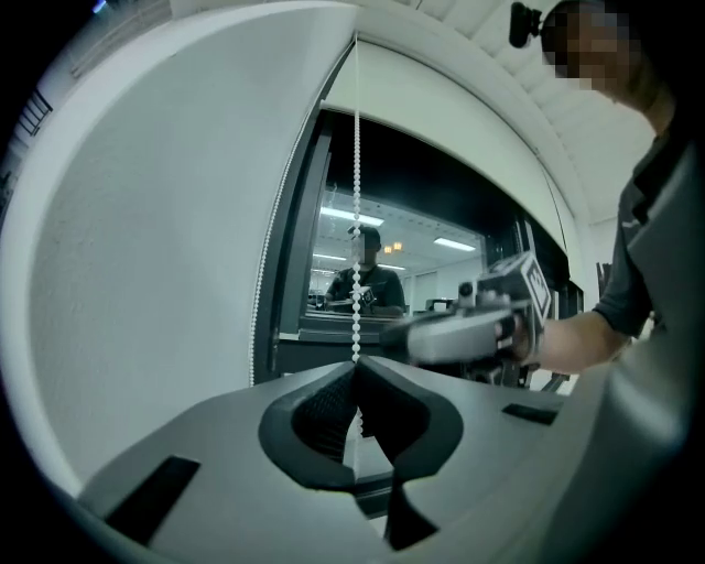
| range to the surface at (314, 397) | 6.3 centimeters |
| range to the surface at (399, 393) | 6.6 centimeters |
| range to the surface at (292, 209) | 28.5 centimeters |
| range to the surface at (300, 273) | 28.3 centimeters |
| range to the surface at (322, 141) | 31.8 centimeters |
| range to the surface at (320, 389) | 6.8 centimeters |
